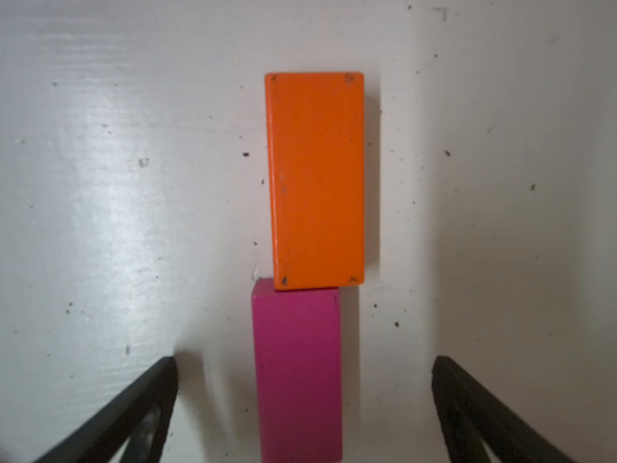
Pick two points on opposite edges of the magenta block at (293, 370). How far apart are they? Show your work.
True size ≈ 2.9 cm
Endpoints: (255, 371), (341, 369)
Size in the image = √((341 - 255)² + (371 - 369)²) = 86 px
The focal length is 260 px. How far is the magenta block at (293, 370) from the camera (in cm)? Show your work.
Distance = focal length × true size / size in the image = 260 × 2.9 / 86 = 8.8 cm
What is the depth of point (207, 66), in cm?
8.4
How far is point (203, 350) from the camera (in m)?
0.099
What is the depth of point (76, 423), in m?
0.097
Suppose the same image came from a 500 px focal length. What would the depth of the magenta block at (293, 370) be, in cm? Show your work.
Distance = focal length × true size / size in the image = 500 × 2.9 / 86 = 16.9 cm
